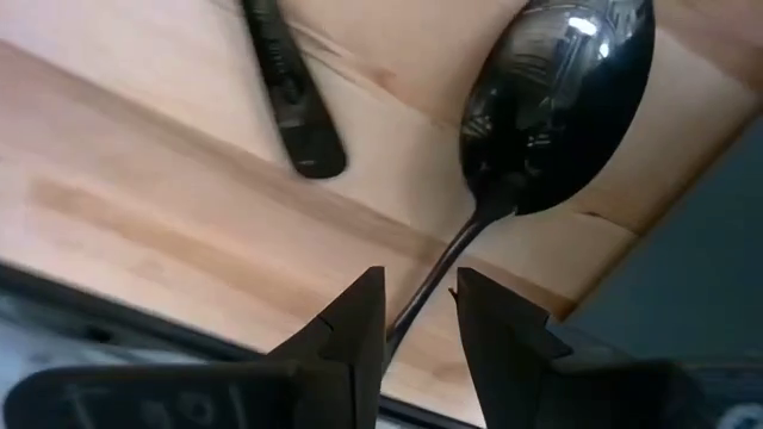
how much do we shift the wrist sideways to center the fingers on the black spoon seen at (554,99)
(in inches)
1.3 to the right
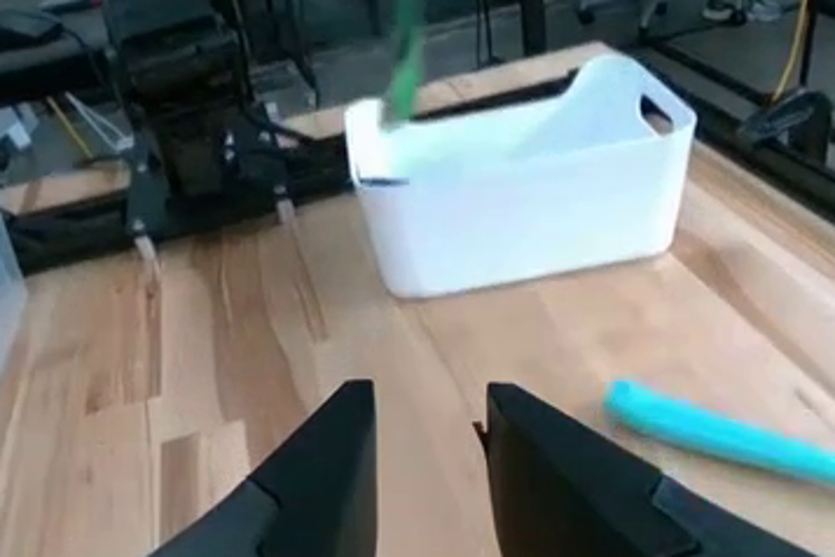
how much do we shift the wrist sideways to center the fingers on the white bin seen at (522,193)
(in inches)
2.9 to the right
